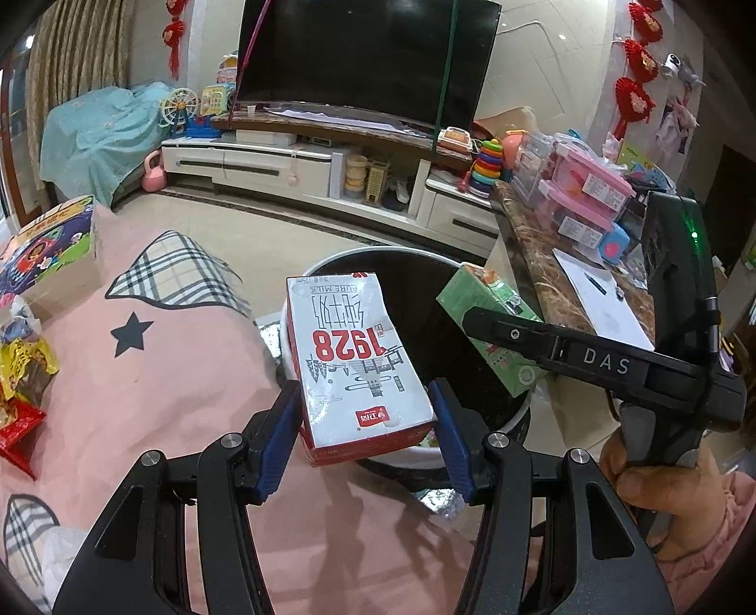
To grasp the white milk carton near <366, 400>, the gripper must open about 0.045 m.
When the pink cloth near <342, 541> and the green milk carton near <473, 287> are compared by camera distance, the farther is the green milk carton.
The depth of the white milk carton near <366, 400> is 0.103 m.
